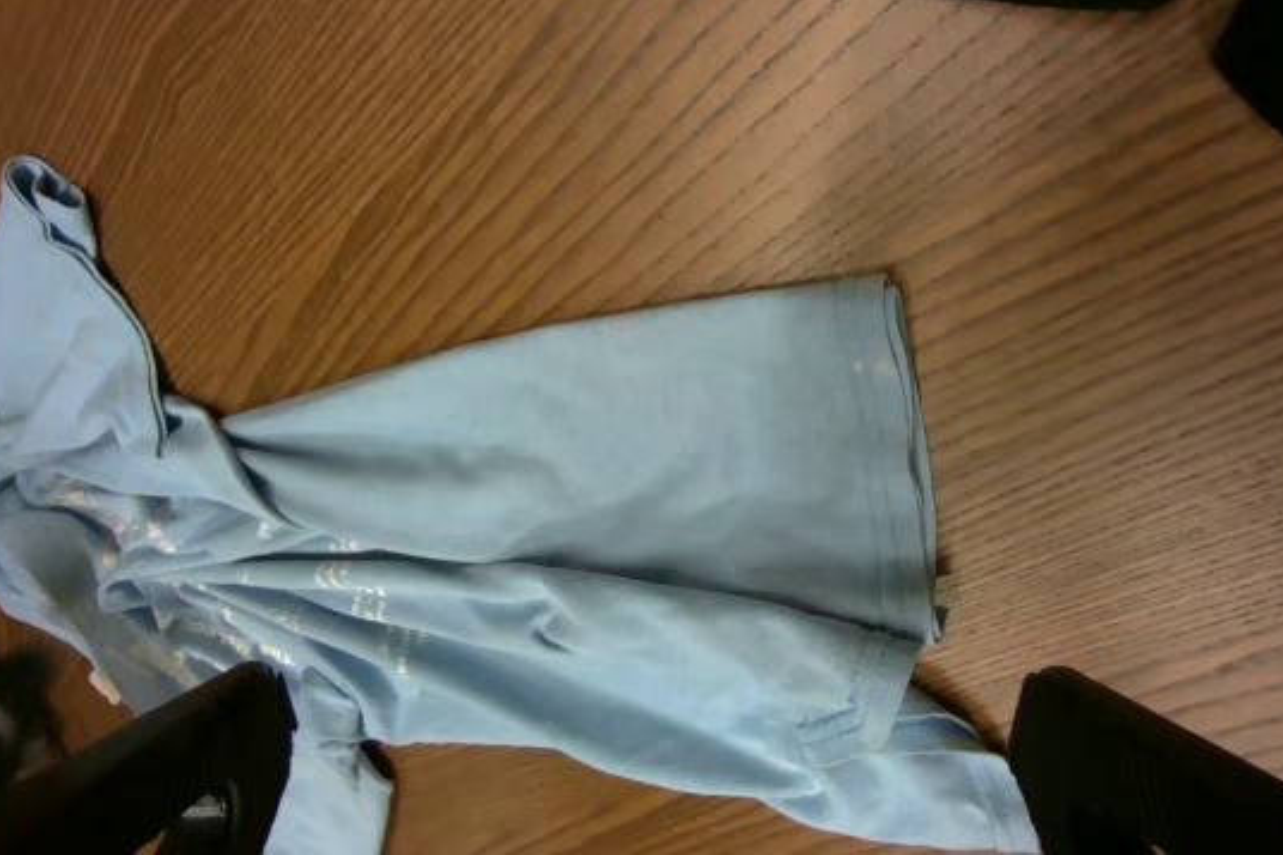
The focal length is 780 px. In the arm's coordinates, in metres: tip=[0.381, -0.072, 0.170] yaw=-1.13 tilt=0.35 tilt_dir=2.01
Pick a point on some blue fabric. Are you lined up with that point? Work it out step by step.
Blue fabric: pixel (566, 542)
Where the gripper would land: (840, 323)
Error right in the image ~ -0.102 m
Error up in the image ~ -0.108 m
Image right, in the arm's axes = (cos(yaw), sin(yaw)) = (cos(-1.13), sin(-1.13)) = (0.427, -0.904)
Image up, in the arm's axes = (-sin(yaw), cos(yaw)) = (0.904, 0.427)
Move = error right * image right + error up * image up = -0.102 * (0.427, -0.904) + (-0.108) * (0.904, 0.427) = (-0.141, 0.046) m
Goal = tip + move = (0.381, -0.072) + (-0.141, 0.046) = (0.240, -0.026) m
Length of the move = sqrt((-0.141)**2 + 0.046**2) = 0.148 m
Lined up (within 0.02 m)? 0.148 >= 0.02, so no
